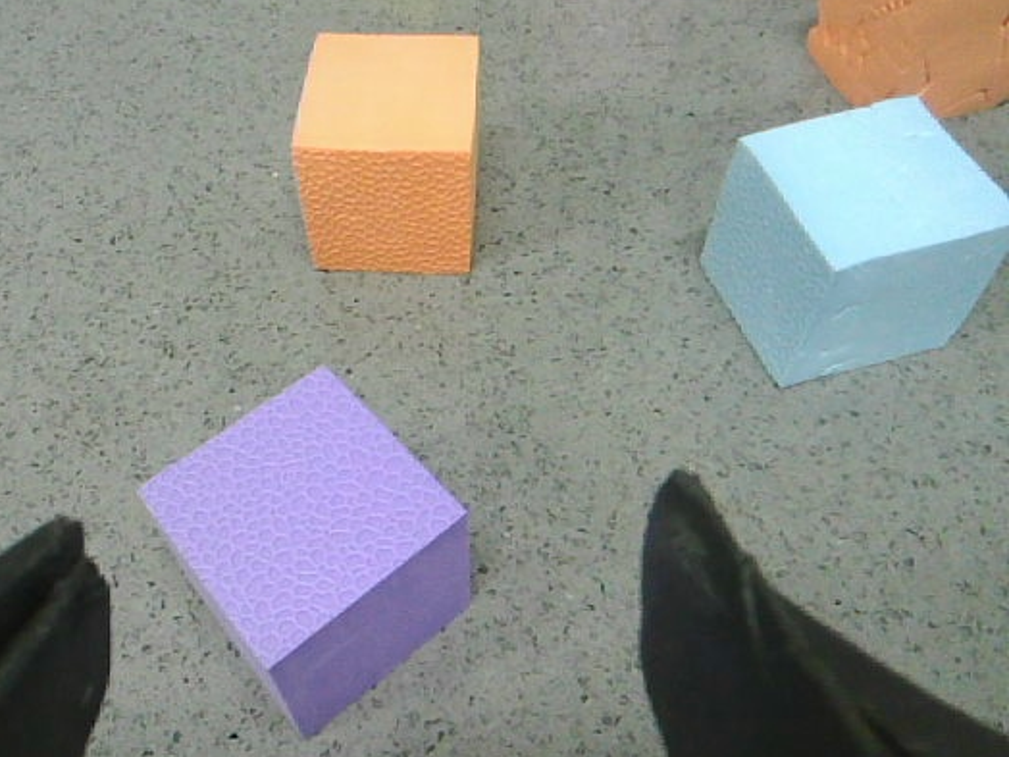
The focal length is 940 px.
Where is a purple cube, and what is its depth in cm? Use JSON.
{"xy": [312, 532], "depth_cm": 22.7}
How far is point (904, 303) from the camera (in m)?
0.29
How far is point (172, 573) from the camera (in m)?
0.29
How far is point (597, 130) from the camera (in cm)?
39.2
